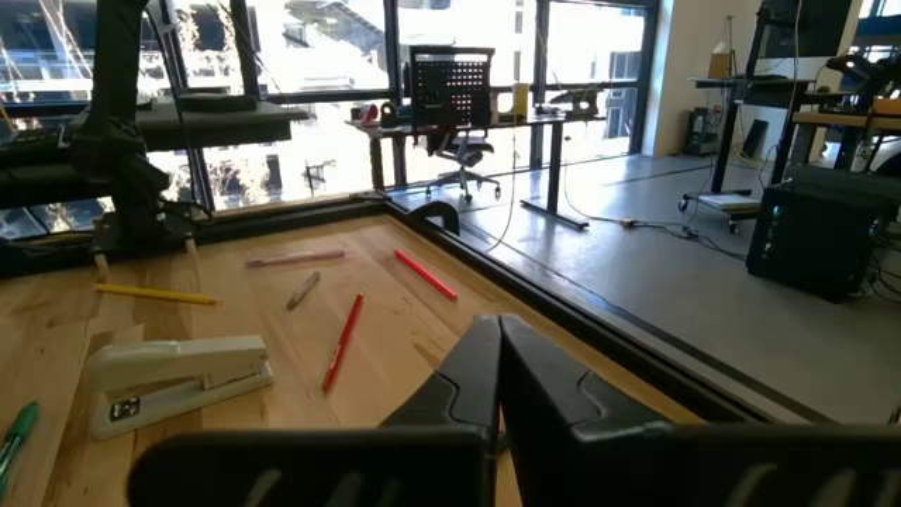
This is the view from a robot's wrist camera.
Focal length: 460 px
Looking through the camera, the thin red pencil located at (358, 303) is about 503mm away.
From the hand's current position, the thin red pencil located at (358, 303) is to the left.
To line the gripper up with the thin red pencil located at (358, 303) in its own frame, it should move 122mm left and 171mm down.
